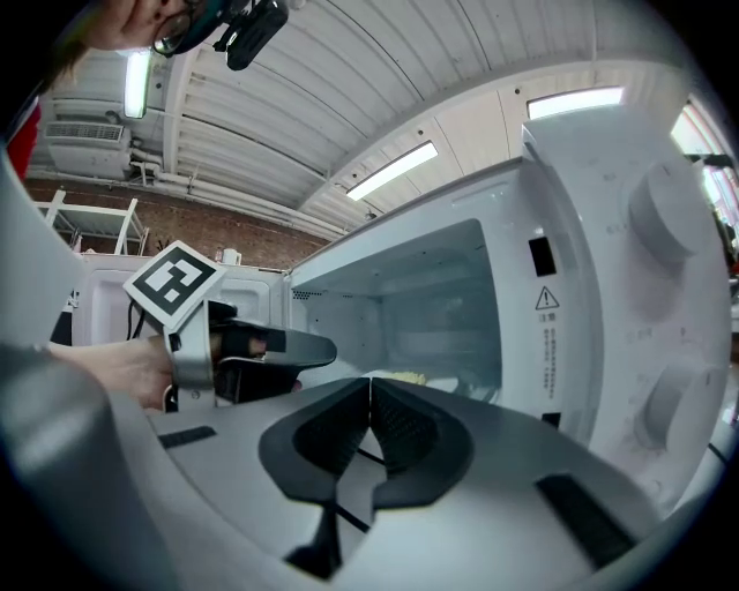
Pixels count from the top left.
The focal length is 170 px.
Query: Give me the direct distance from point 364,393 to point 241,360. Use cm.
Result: 9cm.
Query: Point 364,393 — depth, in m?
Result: 0.09m.
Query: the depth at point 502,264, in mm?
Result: 79mm.
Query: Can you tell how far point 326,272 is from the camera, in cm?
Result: 19cm.
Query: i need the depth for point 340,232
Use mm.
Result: 2674mm.
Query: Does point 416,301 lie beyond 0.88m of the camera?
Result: No.
